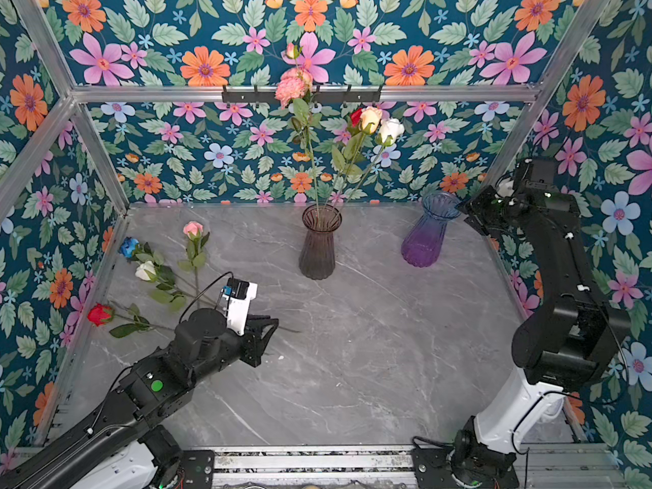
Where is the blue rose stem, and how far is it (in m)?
(130, 248), 1.059 m
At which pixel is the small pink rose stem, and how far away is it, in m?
(195, 260), 1.066 m
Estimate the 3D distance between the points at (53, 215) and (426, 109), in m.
1.00
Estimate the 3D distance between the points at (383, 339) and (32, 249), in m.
0.86
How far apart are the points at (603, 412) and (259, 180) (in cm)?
102.1
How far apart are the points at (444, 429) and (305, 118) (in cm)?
74.8
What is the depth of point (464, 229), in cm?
117.2
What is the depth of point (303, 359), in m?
0.90
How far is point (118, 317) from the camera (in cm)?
96.5
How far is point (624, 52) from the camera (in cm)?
73.8
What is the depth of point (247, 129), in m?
1.05
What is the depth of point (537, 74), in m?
0.92
